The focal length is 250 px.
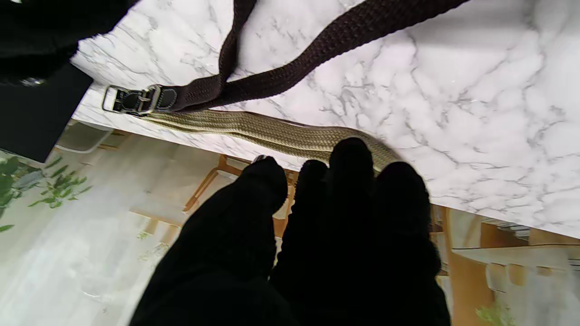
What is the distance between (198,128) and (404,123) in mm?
271

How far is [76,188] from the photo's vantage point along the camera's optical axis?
71.1 cm

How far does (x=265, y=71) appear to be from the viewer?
0.245 m

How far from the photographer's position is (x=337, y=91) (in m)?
0.242

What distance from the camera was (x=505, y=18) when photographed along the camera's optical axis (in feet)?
0.451

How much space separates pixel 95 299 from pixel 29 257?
22.6 cm

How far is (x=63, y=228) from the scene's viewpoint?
2.134 feet

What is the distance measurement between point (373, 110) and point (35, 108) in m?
0.433

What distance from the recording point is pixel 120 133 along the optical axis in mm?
800

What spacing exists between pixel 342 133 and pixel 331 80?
80mm

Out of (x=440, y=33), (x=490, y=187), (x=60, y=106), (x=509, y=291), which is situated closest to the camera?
(x=440, y=33)

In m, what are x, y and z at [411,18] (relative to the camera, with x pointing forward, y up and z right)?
(0.148, 0.093, 0.076)

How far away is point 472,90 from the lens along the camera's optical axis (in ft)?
0.627

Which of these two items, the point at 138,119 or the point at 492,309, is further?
the point at 492,309

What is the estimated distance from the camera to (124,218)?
658 millimetres

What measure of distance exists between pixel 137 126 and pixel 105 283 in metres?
0.387

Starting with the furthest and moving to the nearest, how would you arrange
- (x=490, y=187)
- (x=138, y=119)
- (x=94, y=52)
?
(x=138, y=119), (x=490, y=187), (x=94, y=52)

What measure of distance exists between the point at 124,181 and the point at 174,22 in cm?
63.0

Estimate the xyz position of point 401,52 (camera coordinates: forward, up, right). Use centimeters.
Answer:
(18.0, 8.8, 8.5)

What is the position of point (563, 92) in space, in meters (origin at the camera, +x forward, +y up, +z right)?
(0.168, 0.056, 0.195)

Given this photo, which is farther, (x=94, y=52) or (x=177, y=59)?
(x=94, y=52)

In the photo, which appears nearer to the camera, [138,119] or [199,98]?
[199,98]

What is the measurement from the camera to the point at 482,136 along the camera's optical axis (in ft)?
0.781
